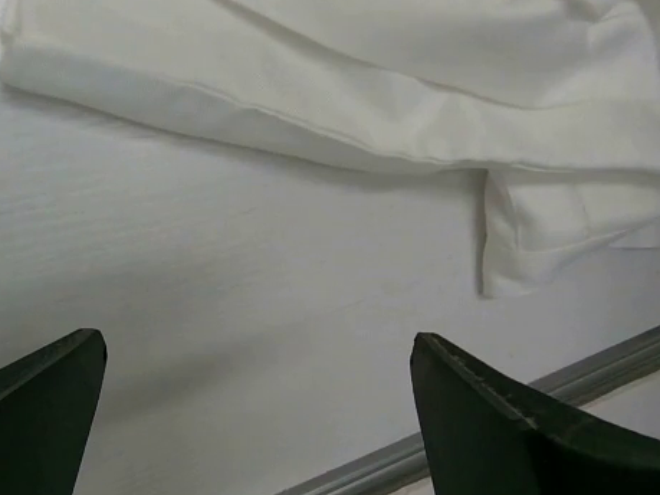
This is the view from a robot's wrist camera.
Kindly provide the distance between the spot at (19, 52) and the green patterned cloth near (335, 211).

I can't tell, because I don't see any green patterned cloth.

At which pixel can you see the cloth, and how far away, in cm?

(373, 45), 24 cm

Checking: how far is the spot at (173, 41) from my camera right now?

Depth: 22 cm.

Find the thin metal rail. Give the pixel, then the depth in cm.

(401, 462), 33 cm

